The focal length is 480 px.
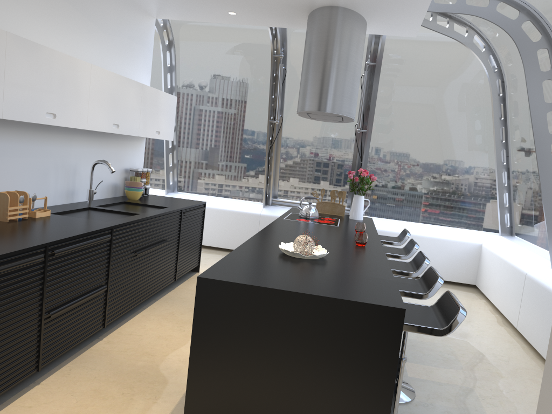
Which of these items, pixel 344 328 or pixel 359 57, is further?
pixel 359 57

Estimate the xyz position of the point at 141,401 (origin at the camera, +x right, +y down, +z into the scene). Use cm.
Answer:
(-77, 112, 275)

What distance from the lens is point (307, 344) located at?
90.3 inches

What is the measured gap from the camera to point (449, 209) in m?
6.89

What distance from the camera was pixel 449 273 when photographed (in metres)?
6.54

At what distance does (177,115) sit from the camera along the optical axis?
23.4 feet

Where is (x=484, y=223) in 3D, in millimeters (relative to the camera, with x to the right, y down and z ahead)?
(2993, 236, 6868)

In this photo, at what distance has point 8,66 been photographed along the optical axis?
288cm

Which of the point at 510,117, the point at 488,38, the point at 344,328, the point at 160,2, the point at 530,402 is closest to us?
the point at 344,328

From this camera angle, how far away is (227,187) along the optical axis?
24.3 ft

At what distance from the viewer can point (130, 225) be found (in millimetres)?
3735

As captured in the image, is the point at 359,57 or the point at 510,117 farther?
the point at 510,117

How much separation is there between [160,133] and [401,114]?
3282mm

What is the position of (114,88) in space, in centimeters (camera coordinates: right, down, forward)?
(-140, -103, 414)

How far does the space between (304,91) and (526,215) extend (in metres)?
3.48

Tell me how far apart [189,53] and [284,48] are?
1.38 metres

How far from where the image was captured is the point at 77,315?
3137mm

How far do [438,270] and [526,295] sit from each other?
197cm

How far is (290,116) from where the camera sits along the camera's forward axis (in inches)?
269

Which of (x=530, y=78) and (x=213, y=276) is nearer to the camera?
(x=213, y=276)

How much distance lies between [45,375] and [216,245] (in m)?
4.17

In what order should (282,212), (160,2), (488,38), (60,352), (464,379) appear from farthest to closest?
(282,212)
(488,38)
(160,2)
(464,379)
(60,352)

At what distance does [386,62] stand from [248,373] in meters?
5.04
